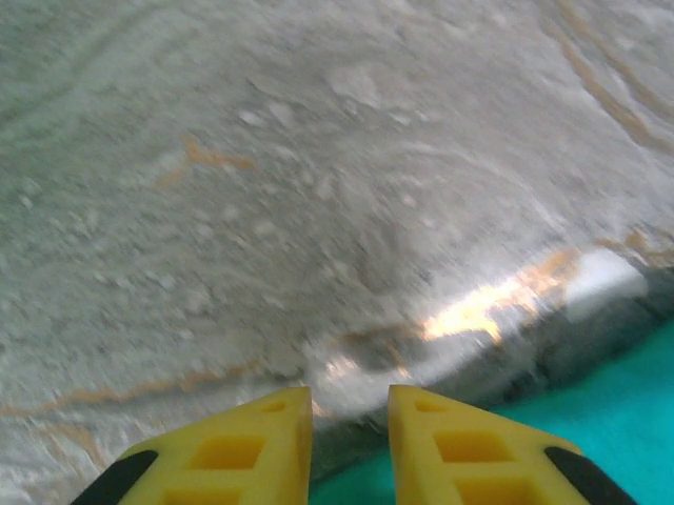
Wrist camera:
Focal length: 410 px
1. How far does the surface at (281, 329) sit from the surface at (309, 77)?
5.5 centimeters
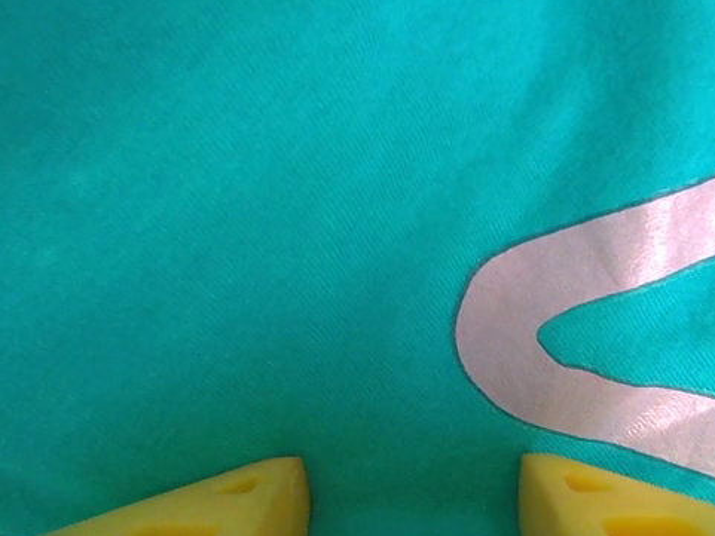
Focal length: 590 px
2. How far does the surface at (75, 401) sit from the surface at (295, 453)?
3.3 centimeters
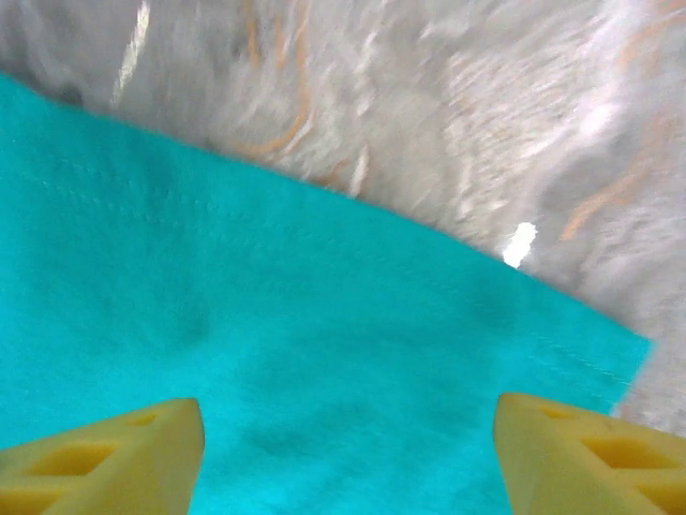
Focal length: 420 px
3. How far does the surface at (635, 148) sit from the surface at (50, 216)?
15.2 centimeters
